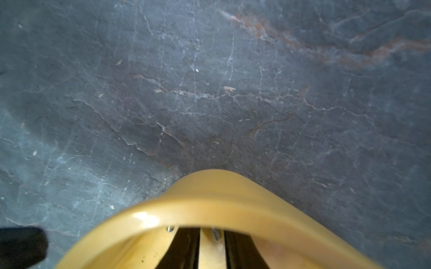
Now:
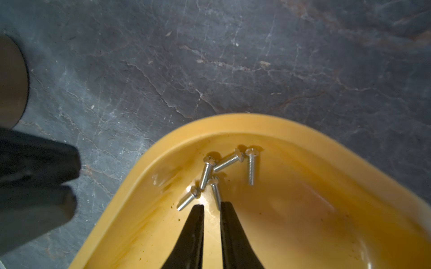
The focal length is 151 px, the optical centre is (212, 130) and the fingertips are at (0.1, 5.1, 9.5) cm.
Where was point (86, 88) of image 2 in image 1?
[24, 132]
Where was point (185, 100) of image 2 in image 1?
[147, 136]
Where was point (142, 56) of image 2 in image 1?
[90, 89]
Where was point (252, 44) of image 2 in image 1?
[213, 69]
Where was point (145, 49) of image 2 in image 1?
[93, 81]
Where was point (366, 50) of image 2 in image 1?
[327, 68]
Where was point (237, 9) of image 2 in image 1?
[193, 33]
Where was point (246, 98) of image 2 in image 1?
[214, 127]
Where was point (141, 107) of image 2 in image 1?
[95, 148]
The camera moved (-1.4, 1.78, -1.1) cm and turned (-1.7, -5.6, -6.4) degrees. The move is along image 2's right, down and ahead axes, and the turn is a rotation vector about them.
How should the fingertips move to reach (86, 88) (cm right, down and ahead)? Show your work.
In image 1: (24, 132)
Lens distortion: small
Without the rotation = (24, 132) rotated by (1.7, 5.6, 6.4) degrees = (58, 110)
Shift in x = 58 − 86 = -28 px
Pixels from centre = 58 − 212 = -154 px
Depth = (focal length × move right − pixels from centre × move ahead) / shift = (151 × (-1.4) − (-154) × (-1.1)) / (-28) = (-211.4 − 169.4) / (-28) = -380.8 / (-28) = 13.6 cm
Right of the camera ≈ -11.4 cm
Down from the camera ≈ -3.5 cm
Offset = (right, down, depth) − fingertips = (-11.4, -3.5, 13.6) − (0.1, 5.1, 9.5) = (-11.5, -8.6, 4.1) cm
Between the fingers? no
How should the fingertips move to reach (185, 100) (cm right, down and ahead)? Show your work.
In image 1: (147, 136)
Lens distortion: small, but non-square pixels can throw off triangulation
Depth ≈ 11.8 cm
Right of the camera ≈ -2.0 cm
Down from the camera ≈ -2.1 cm
Offset = (right, down, depth) − fingertips = (-2.0, -2.1, 11.8) − (0.1, 5.1, 9.5) = (-2.1, -7.2, 2.3) cm
Between the fingers? no
